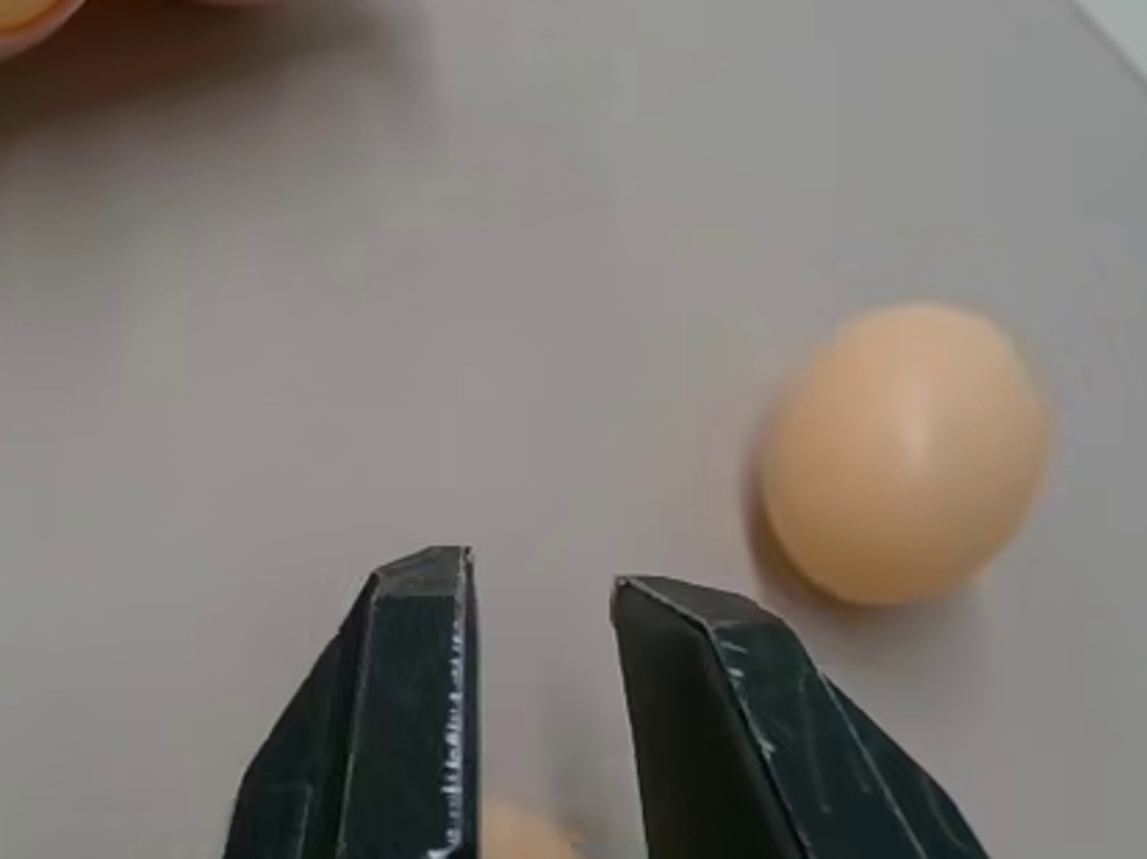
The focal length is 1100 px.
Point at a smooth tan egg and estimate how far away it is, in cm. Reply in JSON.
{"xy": [904, 455], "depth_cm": 14.6}
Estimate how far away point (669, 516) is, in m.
0.158
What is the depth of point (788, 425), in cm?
15.9
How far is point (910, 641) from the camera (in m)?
0.163
